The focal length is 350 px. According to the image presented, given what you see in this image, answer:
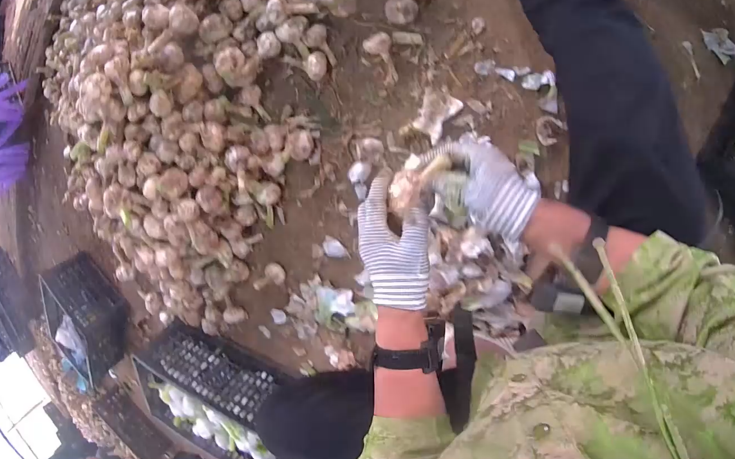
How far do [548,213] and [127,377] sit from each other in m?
1.731

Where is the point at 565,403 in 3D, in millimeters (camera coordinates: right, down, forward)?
(130, 120, 181)

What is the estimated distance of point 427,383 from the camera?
1.084 feet

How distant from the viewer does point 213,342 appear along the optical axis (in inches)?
33.18

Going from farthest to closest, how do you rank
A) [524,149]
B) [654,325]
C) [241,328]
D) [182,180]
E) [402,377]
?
[241,328]
[182,180]
[524,149]
[402,377]
[654,325]

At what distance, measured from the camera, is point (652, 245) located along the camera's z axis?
0.761 feet

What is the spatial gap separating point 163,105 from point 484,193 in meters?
0.530

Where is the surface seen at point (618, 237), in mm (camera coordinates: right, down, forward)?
(228, 11, 253)

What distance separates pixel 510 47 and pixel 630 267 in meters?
0.388

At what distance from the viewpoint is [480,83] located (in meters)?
0.489

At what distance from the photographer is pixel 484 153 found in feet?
1.019

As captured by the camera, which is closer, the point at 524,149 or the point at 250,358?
the point at 524,149

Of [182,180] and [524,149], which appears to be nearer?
[524,149]

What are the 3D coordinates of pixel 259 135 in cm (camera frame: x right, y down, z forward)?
(-20.0, -17.0, 59.7)

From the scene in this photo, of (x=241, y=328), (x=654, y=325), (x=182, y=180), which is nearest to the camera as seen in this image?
(x=654, y=325)

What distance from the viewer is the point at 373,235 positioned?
35.2cm

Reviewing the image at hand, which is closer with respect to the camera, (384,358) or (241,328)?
(384,358)

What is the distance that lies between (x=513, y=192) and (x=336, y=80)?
39.0cm

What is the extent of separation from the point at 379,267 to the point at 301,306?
1.461 ft

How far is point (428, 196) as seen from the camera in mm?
342

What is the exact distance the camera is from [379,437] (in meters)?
0.320

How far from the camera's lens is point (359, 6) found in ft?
1.548

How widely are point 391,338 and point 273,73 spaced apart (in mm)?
494
